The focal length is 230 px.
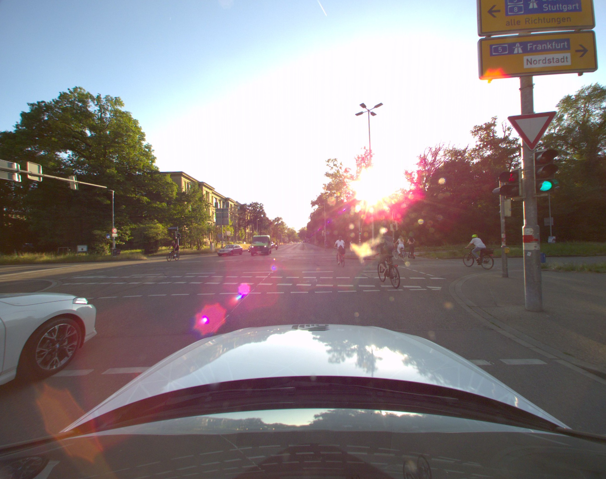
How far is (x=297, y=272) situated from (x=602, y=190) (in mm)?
51447

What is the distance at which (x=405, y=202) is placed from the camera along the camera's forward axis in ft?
157

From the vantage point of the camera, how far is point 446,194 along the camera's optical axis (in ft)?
100

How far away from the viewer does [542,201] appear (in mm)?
32261

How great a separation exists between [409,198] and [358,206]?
13550mm

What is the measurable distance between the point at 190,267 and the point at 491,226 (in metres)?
39.8

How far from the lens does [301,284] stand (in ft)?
26.5

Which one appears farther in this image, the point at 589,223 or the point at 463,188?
the point at 589,223

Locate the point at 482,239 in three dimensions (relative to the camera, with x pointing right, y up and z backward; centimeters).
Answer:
(864, -6, -1120)

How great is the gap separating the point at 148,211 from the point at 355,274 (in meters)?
41.6

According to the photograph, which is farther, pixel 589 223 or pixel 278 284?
pixel 589 223

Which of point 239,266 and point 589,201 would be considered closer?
point 239,266

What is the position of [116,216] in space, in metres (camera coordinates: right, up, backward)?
(-29.49, 3.25, -35.02)

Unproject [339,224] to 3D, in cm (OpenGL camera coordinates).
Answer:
(593, 240, -4119)

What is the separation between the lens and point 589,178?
3208 centimetres

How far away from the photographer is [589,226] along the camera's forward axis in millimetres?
32591

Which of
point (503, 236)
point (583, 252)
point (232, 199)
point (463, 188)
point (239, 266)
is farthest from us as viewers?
point (232, 199)

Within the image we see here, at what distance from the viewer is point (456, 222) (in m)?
33.3

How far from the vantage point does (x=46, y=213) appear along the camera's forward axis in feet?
94.9

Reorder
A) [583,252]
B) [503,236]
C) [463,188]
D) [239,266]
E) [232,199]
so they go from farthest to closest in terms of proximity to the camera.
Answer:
1. [232,199]
2. [503,236]
3. [463,188]
4. [583,252]
5. [239,266]

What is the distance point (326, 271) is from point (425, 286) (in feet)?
16.1

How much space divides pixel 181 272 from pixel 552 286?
49.1ft

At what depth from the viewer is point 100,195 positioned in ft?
123
